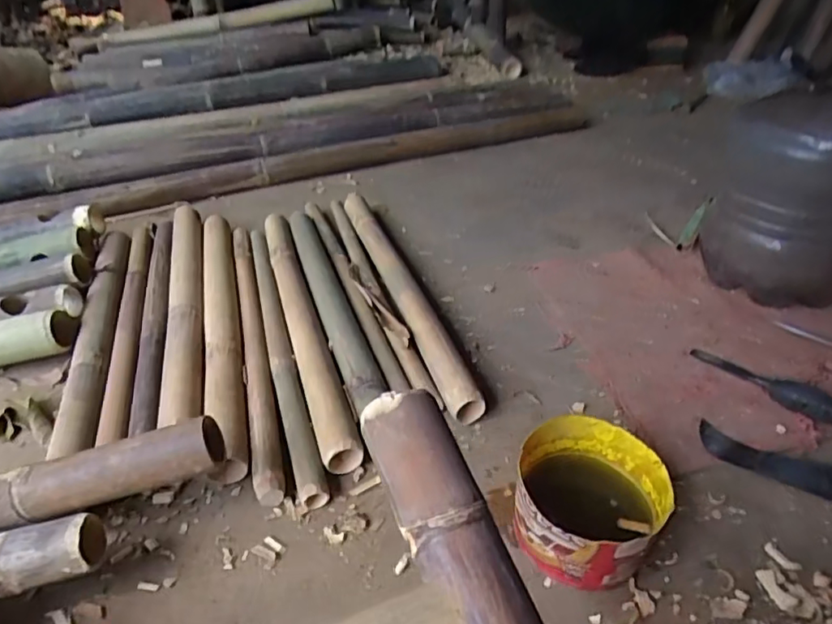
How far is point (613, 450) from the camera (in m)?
0.55
